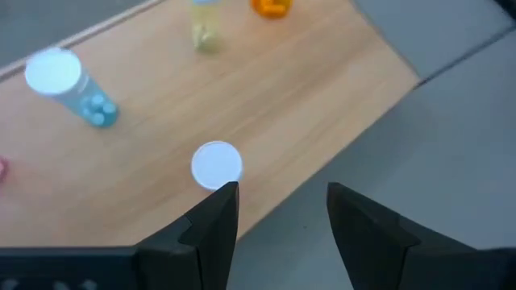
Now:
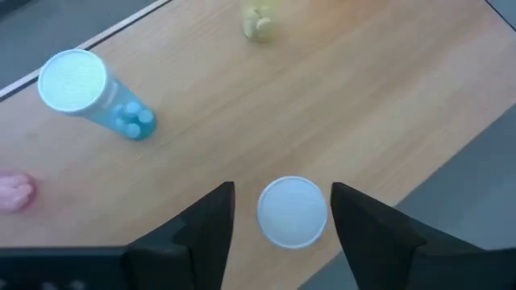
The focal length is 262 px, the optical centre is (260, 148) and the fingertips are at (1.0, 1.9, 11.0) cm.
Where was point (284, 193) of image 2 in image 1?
[211, 154]
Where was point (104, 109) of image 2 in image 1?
[77, 96]
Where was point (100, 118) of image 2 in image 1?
[72, 105]
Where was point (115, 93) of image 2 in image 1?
[86, 85]
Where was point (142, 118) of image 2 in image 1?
[106, 109]
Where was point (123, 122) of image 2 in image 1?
[90, 111]
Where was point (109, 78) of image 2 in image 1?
[83, 71]
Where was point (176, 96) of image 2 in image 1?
[136, 92]
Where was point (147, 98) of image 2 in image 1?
[111, 92]
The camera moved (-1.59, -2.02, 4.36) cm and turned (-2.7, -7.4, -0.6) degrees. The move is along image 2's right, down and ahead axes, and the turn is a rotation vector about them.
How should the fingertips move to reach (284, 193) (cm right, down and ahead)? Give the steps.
Same point in image 1: (211, 154)
Lens distortion: small
Without the rotation = (211, 154) rotated by (2.7, 7.4, 0.6) degrees = (245, 141)
Shift in y = 141 - 193 = -52 px
Pixels from centre = 141 - 148 = -7 px
Depth = (focal length * move down - pixels from centre * move ahead) / shift = (262 * (-2.02) - (-7) * 4.36) / (-52) = (-529.24 - (-30.52)) / (-52) = -498.72 / (-52) = 9.6 cm
Right of the camera = (x - centre x) * depth / focal length = (284 - 260) * 9.6 / 262 = 0.9 cm
Down from the camera = (y - centre y) * depth / focal length = (193 - 148) * 9.6 / 262 = 1.6 cm
Offset = (right, down, depth) - fingertips = (0.9, 1.6, 9.6) - (1.0, 1.9, 11.0) = (-0.1, -0.3, -1.4) cm
Between the fingers? yes
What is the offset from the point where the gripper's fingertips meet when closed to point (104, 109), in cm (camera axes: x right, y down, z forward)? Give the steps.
Same point in image 1: (77, 96)
Lens distortion: small
Without the rotation = (77, 96) rotated by (2.7, 7.4, 0.6) degrees = (122, 86)
Shift in y = 86 - 109 = -23 px
Pixels from centre = 86 - 148 = -62 px
Depth = (focal length * move down - pixels from centre * move ahead) / shift = (262 * (-2.02) - (-62) * 4.36) / (-23) = (-529.24 - (-270.32)) / (-23) = -258.92 / (-23) = 11.3 cm
Right of the camera = (x - centre x) * depth / focal length = (104 - 260) * 11.3 / 262 = -6.7 cm
Down from the camera = (y - centre y) * depth / focal length = (109 - 148) * 11.3 / 262 = -1.7 cm
Offset = (right, down, depth) - fingertips = (-6.7, -1.7, 11.3) - (1.0, 1.9, 11.0) = (-7.7, -3.6, 0.3) cm
Between the fingers? no
